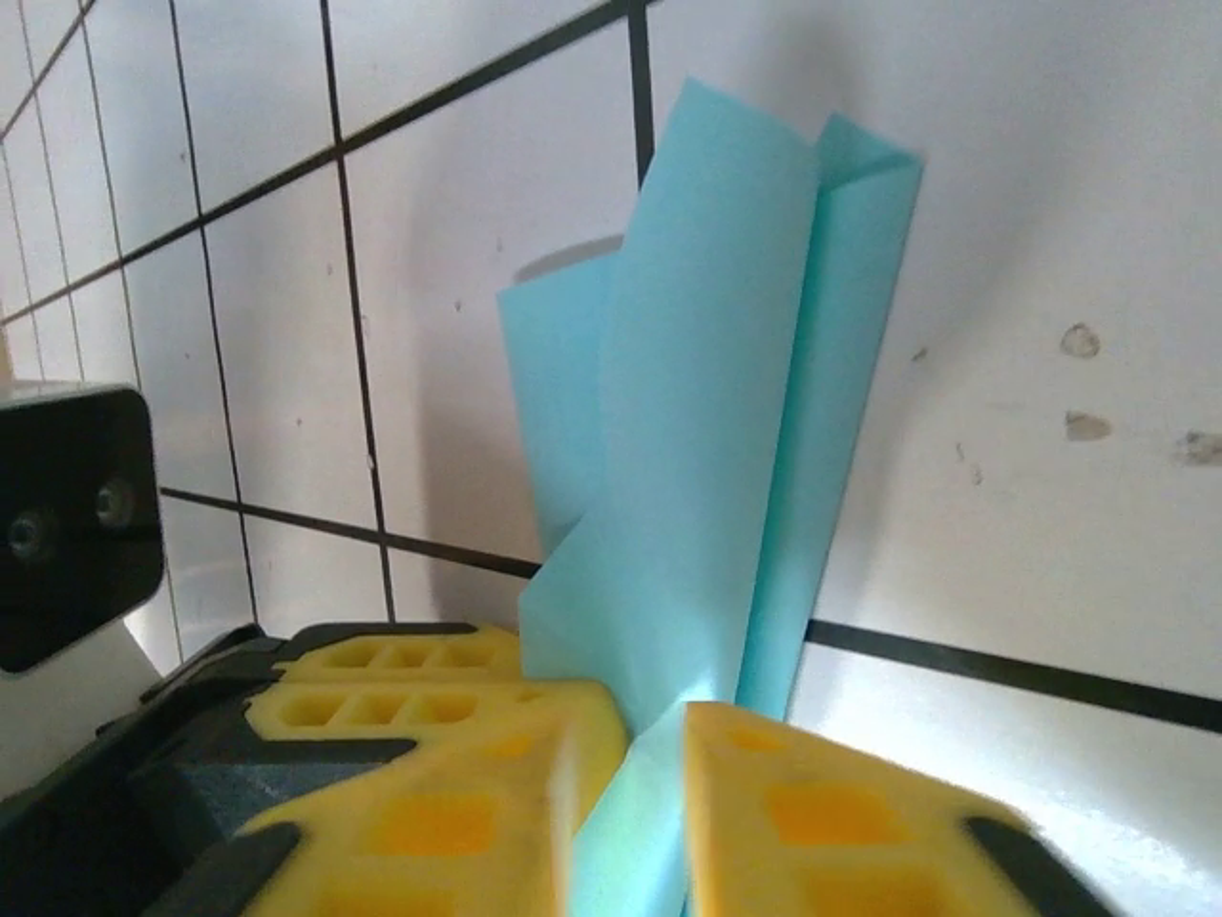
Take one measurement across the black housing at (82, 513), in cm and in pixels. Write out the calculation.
Physical span ≈ 4.5 cm
Edge pixels: (82, 384), (82, 639)
Apparent span = 639 - 384 = 255 px
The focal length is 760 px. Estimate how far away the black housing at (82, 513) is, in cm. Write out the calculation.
Depth = focal length * physical span / apparent span = 760 * 4.5 / 255 = 13.4 cm
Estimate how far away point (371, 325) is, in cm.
19.0
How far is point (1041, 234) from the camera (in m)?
0.086
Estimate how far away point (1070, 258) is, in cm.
8.5
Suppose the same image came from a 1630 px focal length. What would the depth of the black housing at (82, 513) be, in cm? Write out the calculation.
Depth = focal length * physical span / apparent span = 1630 * 4.5 / 255 = 28.8 cm
